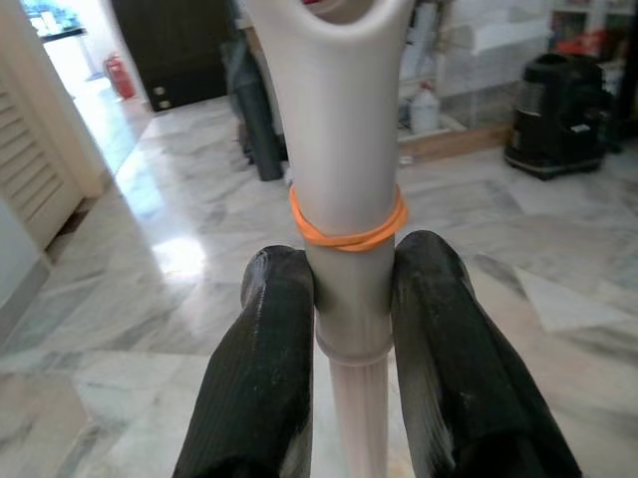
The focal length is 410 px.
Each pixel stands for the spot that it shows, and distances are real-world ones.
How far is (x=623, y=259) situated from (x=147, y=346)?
1.314 metres

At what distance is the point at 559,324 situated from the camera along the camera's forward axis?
0.949m

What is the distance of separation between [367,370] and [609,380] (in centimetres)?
96.7

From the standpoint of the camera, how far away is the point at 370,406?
0.415 ft

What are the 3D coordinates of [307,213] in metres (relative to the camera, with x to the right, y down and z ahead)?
(-0.003, -0.005, 0.081)

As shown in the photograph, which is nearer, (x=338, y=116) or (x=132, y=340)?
(x=338, y=116)

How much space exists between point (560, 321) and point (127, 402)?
3.463ft

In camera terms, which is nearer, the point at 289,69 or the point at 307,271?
the point at 289,69

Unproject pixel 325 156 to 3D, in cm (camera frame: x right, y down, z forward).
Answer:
(0.0, -1.4, 7.0)

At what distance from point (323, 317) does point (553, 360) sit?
0.965 meters

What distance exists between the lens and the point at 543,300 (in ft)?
3.320

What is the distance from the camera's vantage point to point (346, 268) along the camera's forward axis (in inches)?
3.29

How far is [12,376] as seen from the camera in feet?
3.637

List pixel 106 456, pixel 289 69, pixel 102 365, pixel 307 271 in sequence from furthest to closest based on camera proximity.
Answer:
1. pixel 102 365
2. pixel 106 456
3. pixel 307 271
4. pixel 289 69

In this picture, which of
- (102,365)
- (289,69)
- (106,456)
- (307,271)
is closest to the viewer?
(289,69)

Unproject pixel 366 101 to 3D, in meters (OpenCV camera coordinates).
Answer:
(0.007, -0.022, 0.066)

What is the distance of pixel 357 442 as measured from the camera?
140mm

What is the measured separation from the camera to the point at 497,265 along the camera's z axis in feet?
3.737

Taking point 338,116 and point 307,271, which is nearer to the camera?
point 338,116

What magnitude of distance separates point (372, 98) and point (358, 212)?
0.021m

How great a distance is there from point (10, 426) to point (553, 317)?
1332mm

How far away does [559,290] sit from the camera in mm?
1027

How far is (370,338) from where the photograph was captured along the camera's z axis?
0.102 meters
